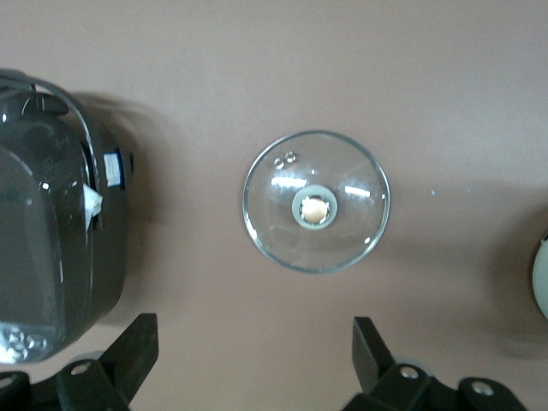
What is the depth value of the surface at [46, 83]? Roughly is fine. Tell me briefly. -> The surface at [46, 83] sits about 16 inches away.
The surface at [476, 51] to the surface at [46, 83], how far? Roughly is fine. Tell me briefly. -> Straight line: 23 inches.
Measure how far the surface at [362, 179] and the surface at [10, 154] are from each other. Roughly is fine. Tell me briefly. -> approx 18 inches
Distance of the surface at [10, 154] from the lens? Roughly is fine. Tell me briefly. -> Roughly 14 inches from the viewpoint.
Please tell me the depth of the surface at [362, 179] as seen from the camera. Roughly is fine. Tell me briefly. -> Roughly 21 inches.
